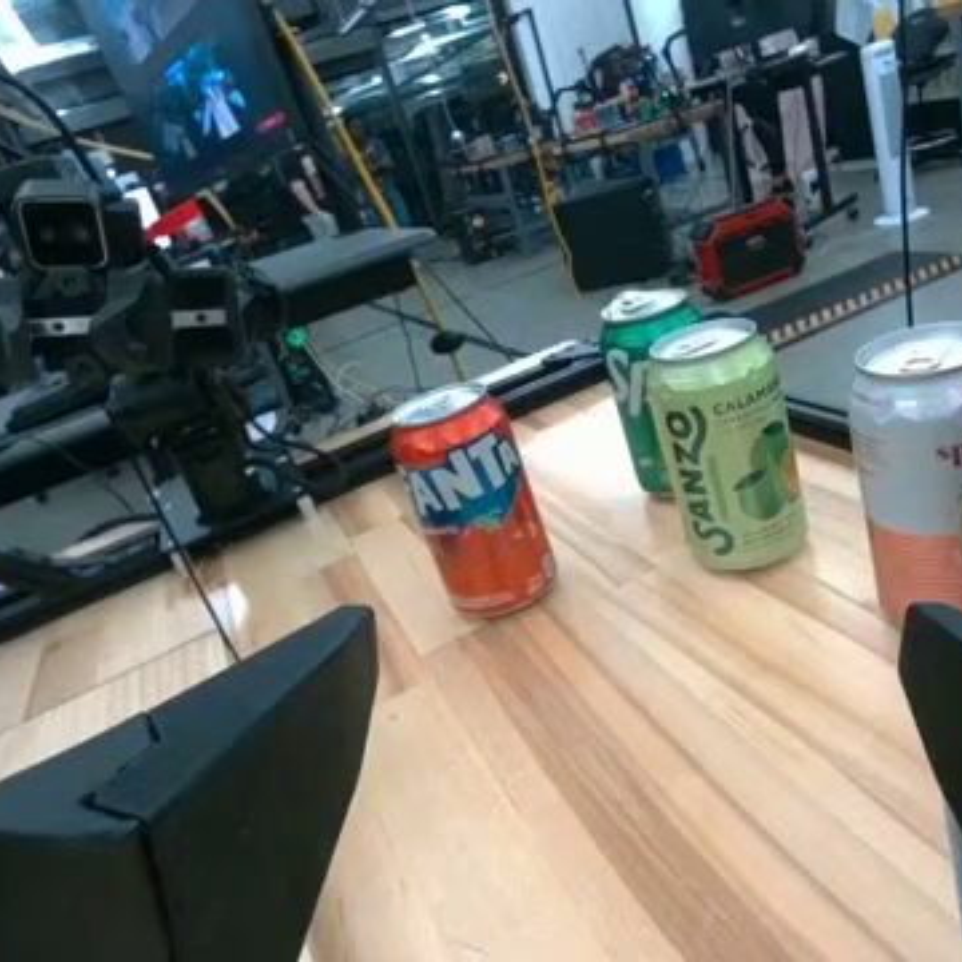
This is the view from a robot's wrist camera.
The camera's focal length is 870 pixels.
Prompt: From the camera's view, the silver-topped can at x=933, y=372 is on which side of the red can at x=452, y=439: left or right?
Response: right

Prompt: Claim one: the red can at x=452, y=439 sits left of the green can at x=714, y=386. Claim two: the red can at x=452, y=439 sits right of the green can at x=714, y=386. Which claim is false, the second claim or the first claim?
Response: the second claim

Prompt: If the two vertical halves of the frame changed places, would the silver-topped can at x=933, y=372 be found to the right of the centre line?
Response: no

